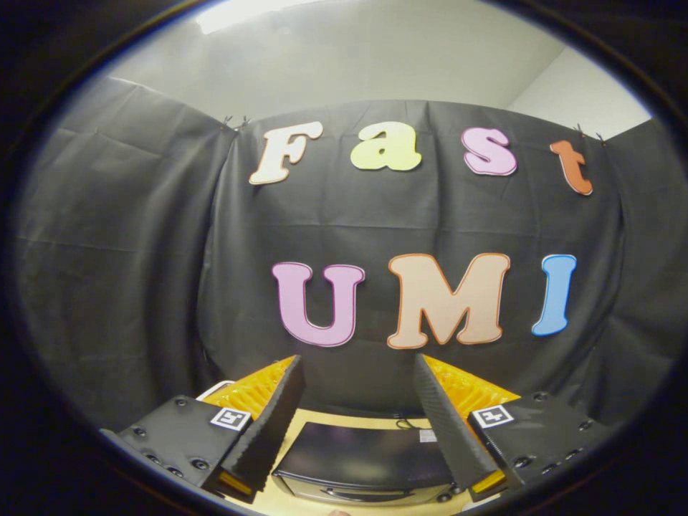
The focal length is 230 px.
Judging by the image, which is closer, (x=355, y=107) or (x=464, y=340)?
(x=464, y=340)

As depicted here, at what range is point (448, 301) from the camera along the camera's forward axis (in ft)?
1.912

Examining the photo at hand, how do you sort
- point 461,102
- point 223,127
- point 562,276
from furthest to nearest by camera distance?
point 223,127 → point 461,102 → point 562,276

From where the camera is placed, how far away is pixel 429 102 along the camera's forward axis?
2.014ft

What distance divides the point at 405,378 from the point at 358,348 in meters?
0.181

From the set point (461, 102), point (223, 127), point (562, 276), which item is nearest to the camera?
point (562, 276)

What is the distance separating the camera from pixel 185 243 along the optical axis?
0.727 meters

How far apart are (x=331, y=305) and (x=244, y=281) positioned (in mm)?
326

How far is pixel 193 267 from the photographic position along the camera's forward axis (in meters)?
0.764

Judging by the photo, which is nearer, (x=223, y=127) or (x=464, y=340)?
(x=464, y=340)

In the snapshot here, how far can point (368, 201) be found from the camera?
653 mm

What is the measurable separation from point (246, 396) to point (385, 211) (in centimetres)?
62.0

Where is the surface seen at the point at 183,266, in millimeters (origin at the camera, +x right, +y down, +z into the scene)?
(-596, 27, 720)

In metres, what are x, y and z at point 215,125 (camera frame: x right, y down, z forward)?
(-0.597, -0.687, 0.775)

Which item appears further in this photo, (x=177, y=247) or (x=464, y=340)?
(x=177, y=247)

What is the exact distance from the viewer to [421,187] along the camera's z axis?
614 mm

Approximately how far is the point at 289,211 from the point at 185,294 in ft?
1.729

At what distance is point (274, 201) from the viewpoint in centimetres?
73.4

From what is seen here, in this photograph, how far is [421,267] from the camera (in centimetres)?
60.3

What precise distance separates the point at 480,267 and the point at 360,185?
43.7 cm

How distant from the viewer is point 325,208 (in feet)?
2.248

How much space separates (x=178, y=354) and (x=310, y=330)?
54.9cm

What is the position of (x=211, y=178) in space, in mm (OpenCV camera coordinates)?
(-550, -375, 807)
